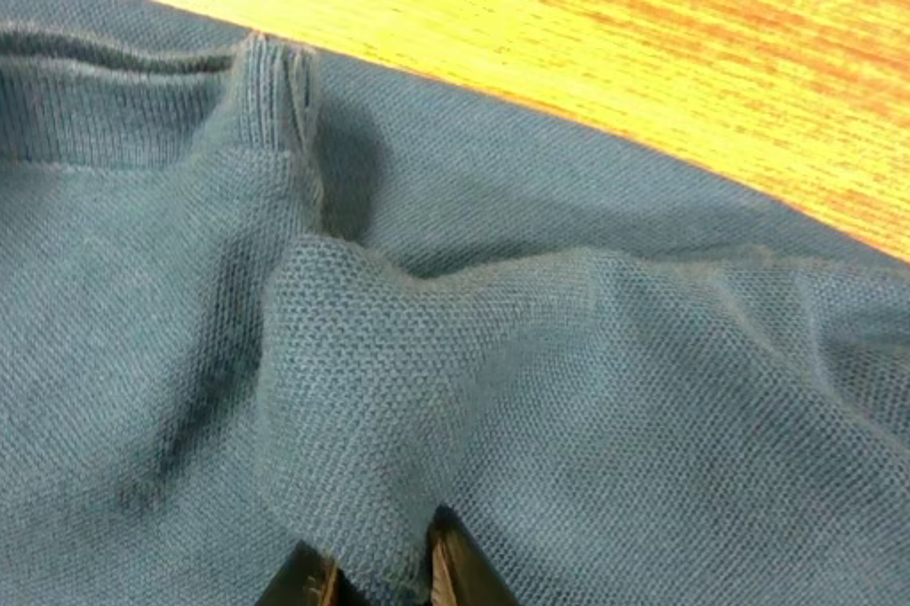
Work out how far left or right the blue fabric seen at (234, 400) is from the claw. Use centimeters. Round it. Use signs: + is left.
+3
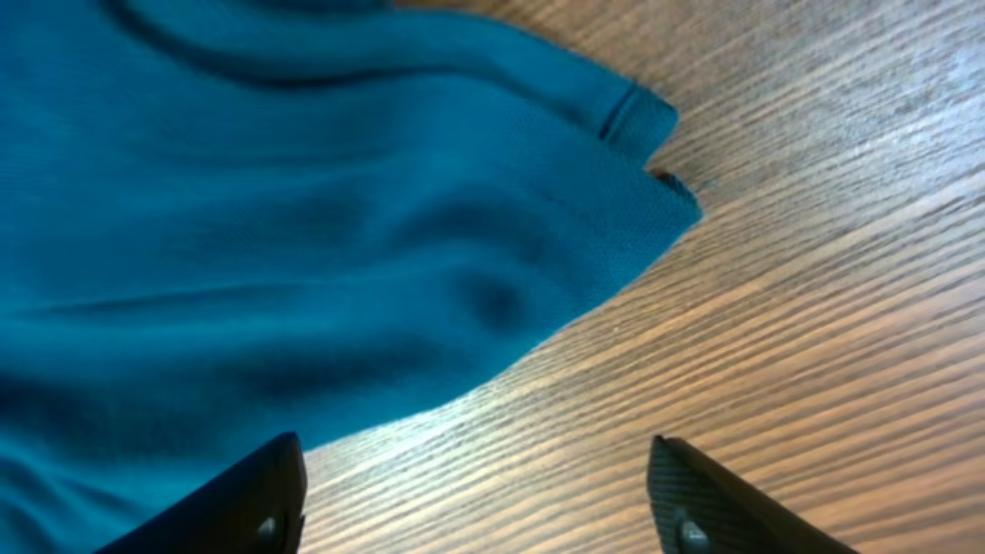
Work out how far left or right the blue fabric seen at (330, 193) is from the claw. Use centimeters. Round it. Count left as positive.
+4
